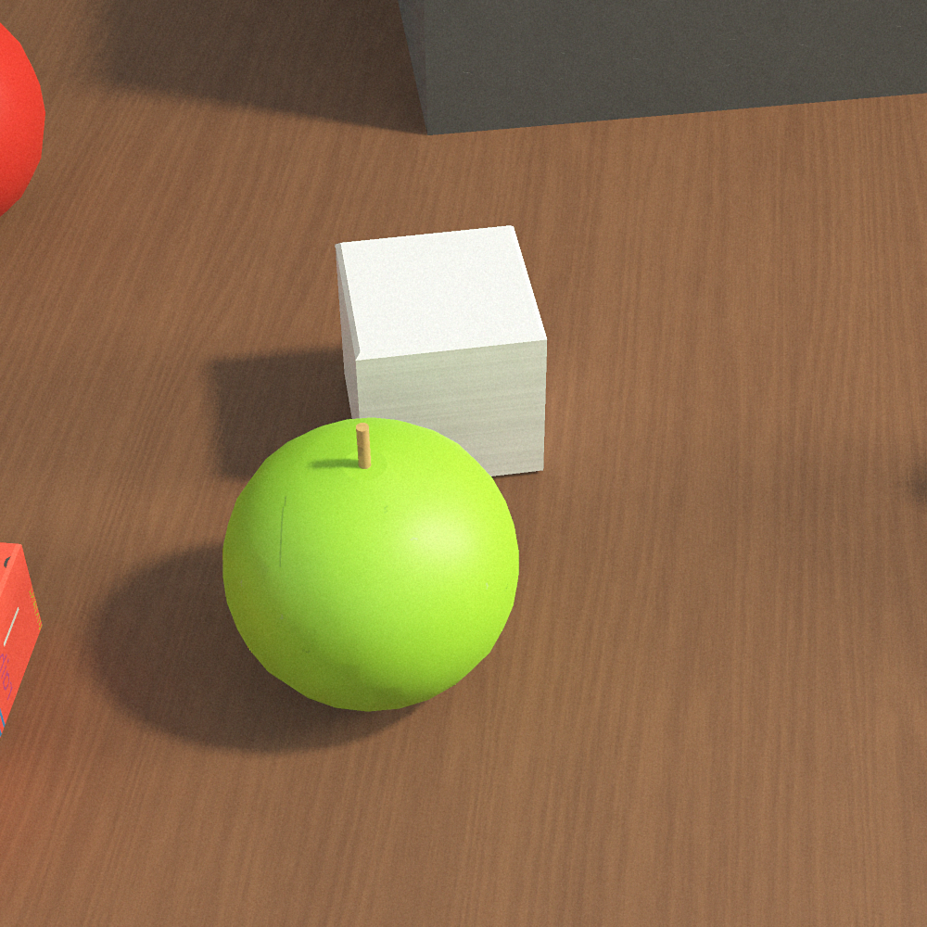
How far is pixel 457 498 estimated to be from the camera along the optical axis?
360 mm

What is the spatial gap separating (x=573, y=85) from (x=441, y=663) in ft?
0.782

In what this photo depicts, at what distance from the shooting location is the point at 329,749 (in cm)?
38.0

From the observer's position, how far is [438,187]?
0.525 metres

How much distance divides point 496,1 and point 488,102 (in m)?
0.033

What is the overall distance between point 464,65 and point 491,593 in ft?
0.722

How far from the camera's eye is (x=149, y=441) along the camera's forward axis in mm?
449

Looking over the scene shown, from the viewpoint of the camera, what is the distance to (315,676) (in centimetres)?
36.0

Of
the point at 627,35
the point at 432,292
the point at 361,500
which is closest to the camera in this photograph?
the point at 361,500

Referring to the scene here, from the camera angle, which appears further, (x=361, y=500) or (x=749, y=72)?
(x=749, y=72)

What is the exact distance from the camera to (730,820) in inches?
14.40

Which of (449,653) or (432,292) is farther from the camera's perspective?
(432,292)

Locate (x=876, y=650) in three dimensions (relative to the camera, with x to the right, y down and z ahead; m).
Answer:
(0.090, 0.041, 0.398)

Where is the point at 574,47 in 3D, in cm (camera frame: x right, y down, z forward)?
(3.2, -12.2, 53.1)

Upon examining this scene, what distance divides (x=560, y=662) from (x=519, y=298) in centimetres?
8.5

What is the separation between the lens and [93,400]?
0.460 m

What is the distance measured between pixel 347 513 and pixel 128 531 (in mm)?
93

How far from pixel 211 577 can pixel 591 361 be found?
0.387ft

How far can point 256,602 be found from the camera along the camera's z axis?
0.358 meters

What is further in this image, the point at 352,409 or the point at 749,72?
the point at 749,72

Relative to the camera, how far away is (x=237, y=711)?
387 millimetres

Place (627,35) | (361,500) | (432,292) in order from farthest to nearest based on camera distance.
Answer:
(627,35) → (432,292) → (361,500)

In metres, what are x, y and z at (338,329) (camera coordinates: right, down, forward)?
(-0.033, -0.035, 0.479)
